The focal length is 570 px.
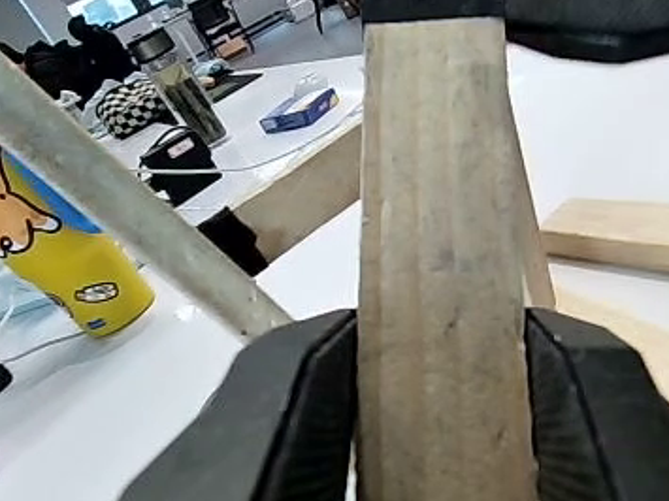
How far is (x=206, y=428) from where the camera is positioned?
0.07 m

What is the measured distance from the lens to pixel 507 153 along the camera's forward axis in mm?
99

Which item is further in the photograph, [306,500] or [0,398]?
[0,398]

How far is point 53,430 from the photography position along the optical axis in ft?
1.48

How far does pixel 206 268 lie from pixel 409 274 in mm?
117

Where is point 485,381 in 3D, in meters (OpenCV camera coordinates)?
(0.023, 0.020, 0.083)

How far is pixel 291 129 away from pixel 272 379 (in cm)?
82.9

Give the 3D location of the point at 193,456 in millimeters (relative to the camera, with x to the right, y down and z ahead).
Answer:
(-15, 22, 63)

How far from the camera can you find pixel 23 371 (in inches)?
22.86

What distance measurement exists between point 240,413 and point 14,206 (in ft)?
1.62

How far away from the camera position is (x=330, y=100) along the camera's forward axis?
871 mm

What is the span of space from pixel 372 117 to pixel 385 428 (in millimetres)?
58

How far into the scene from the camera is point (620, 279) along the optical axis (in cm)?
28.2

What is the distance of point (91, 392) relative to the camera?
475 millimetres

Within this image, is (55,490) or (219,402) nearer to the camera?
(219,402)

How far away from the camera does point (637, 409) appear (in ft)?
0.20

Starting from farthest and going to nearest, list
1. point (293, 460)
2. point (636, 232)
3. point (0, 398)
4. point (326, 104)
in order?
point (326, 104), point (0, 398), point (636, 232), point (293, 460)

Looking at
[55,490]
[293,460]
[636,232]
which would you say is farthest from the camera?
[55,490]

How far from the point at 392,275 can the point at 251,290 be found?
117mm

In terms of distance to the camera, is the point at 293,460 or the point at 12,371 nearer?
the point at 293,460

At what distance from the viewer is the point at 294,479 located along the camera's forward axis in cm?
6.4

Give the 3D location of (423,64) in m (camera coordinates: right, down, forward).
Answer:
(0.017, -0.035, 0.108)

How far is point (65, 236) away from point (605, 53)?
19.48 inches
